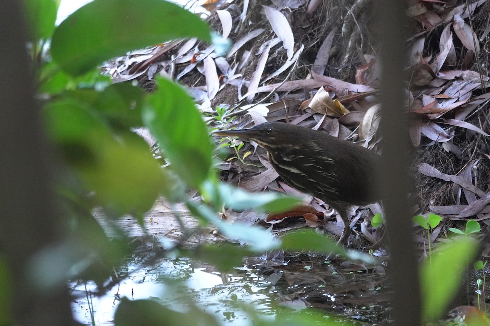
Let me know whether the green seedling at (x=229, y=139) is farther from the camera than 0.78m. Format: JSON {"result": true}
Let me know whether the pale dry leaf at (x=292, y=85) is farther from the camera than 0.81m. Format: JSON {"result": true}
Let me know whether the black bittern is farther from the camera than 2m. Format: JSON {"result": false}
